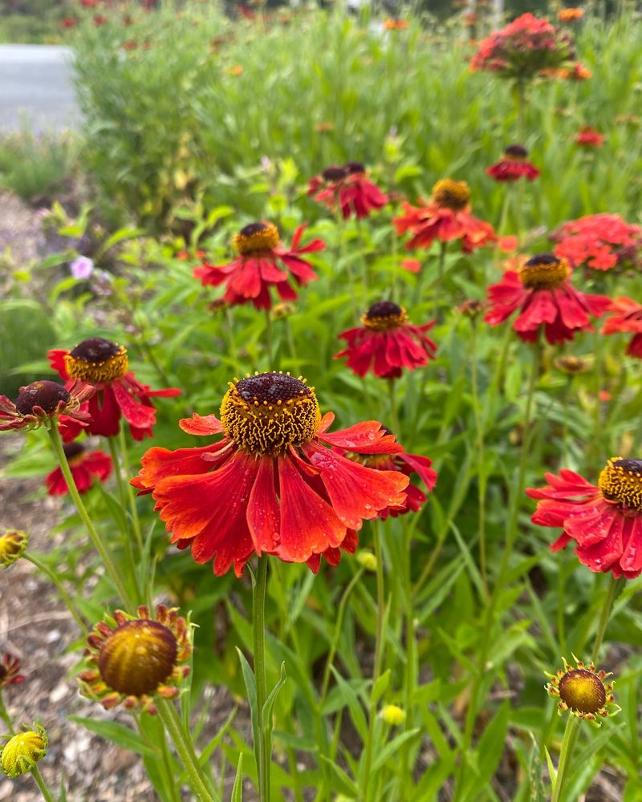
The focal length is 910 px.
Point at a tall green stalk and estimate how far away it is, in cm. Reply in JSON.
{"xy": [87, 518], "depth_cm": 20.9}
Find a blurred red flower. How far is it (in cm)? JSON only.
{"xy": [262, 266], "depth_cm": 33.6}
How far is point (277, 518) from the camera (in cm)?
19.8
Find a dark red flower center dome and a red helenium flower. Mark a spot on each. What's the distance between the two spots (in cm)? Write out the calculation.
Dark red flower center dome: at (270, 413), depth: about 20.4 cm
Red helenium flower: at (269, 479), depth: about 20.5 cm
Gap across the image: about 1.5 cm
Depth gap = 20.5 - 20.4 = 0.1 cm
Total distance = sqrt(gap across the image^2 + depth gap^2) = sqrt(1.5^2 + 0.1^2) = 1.5 cm
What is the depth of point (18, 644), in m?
0.418
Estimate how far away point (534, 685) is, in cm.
36.4
